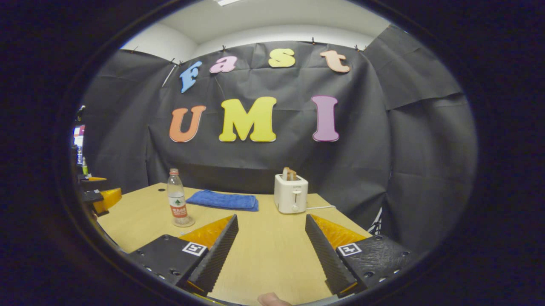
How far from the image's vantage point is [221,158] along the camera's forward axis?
0.789 meters

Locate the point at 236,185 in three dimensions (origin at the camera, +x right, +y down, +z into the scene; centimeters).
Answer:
(-23.0, 21.2, 79.6)

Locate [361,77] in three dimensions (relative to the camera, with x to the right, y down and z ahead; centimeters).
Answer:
(59.8, -60.6, 64.6)

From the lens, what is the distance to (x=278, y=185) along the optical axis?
627 mm

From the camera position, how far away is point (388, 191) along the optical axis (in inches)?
24.16

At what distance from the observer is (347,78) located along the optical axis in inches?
26.35

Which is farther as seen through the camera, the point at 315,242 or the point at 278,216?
the point at 278,216

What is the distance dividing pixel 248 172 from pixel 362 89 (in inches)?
37.35

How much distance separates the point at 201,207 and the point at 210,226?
22.08 inches

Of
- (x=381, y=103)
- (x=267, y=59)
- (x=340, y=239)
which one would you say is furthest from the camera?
(x=267, y=59)

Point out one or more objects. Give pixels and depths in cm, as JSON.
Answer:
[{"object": "white toaster", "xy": [291, 194], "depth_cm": 55.0}, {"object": "folded blue towel", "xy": [222, 199], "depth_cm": 63.9}]

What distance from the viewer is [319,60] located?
0.718 metres

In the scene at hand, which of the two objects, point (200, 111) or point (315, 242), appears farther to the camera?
point (200, 111)

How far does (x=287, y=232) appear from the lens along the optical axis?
0.403m

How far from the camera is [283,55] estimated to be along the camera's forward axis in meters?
0.767

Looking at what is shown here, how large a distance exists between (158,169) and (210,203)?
549 mm

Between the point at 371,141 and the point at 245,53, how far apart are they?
1162mm

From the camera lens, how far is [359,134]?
27.02 inches
